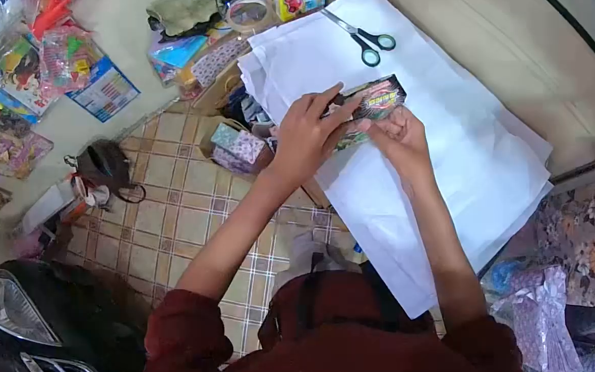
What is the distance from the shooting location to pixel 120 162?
4.958ft

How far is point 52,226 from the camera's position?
1.383 meters

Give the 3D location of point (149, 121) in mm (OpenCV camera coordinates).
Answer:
(-840, -344, 1599)

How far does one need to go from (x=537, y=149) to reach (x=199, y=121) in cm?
157.8

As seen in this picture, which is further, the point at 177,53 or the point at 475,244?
the point at 177,53

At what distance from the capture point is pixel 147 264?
1.439 m

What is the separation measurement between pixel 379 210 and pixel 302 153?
16.1 cm

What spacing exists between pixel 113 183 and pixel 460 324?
1.673 meters

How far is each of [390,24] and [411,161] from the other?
297 mm

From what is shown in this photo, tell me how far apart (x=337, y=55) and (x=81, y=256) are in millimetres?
1690

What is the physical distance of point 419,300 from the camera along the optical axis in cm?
42.8

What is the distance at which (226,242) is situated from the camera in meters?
0.389

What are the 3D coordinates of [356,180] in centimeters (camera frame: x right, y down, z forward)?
(9.0, -0.8, 47.5)

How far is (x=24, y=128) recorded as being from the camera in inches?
38.68

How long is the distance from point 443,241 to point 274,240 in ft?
3.706

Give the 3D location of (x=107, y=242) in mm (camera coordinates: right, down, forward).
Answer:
(-1023, 333, 1454)

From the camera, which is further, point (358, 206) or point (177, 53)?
point (177, 53)

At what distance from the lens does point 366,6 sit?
50.5 centimetres

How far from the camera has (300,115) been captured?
0.383 metres

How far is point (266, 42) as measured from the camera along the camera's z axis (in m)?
0.498
